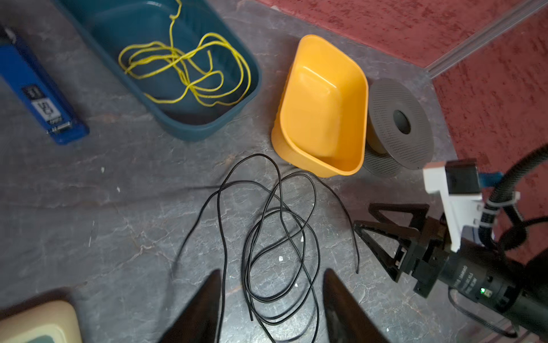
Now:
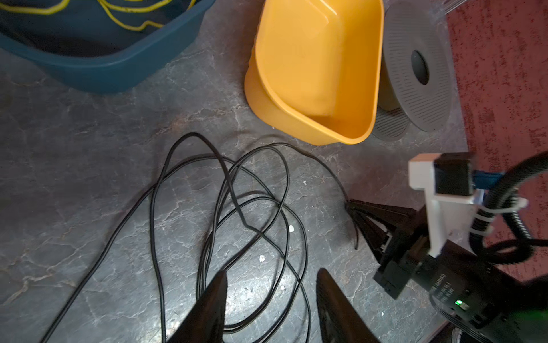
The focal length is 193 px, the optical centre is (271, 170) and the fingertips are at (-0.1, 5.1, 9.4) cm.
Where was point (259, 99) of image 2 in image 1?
[280, 145]
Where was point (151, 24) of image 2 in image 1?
[219, 103]
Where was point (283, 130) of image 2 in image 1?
[297, 166]
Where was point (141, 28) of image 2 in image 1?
[212, 105]
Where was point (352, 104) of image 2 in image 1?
[348, 148]
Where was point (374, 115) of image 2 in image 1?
[363, 154]
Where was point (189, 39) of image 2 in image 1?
[240, 110]
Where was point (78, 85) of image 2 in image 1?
[179, 137]
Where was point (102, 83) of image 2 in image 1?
[193, 137]
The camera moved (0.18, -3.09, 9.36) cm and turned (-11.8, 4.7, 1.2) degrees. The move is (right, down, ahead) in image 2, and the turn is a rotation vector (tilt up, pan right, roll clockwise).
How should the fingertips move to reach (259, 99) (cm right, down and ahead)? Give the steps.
In image 1: (280, 145)
Lens distortion: small
Corrected for the turn = (280, 145) rotated by (11.8, -4.7, -1.2) degrees = (263, 103)
Disparity in x = 263 − 259 = 4 px, too small to triangulate
Depth ≈ 19.5 cm
Right of the camera ≈ -1.3 cm
Down from the camera ≈ -6.7 cm
From the fingertips = (right, down, depth) − fingertips = (-1.3, -6.7, 19.5) − (-0.1, 5.1, 9.4) = (-1.2, -11.8, 10.1) cm
If I closed now, would that point be between the fingertips? no
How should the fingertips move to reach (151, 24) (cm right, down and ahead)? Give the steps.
In image 1: (219, 103)
Lens distortion: small
Corrected for the turn = (219, 103) rotated by (11.8, -4.7, -1.2) degrees = (193, 53)
Disparity in x = 193 − 151 = 42 px
Pixels from centre = 193 − 271 = -78 px
Depth = (focal length × move right − pixels from centre × move ahead) / disparity = (193 × 0.18 − (-78) × 9.36) / 42 = (34.74 − (-730.08)) / 42 = 764.82 / 42 = 18.2 cm
Right of the camera ≈ -11.3 cm
Down from the camera ≈ -12.9 cm
From the fingertips = (right, down, depth) − fingertips = (-11.3, -12.9, 18.2) − (-0.1, 5.1, 9.4) = (-11.2, -18.0, 8.8) cm
If I closed now, would that point be between the fingertips? no
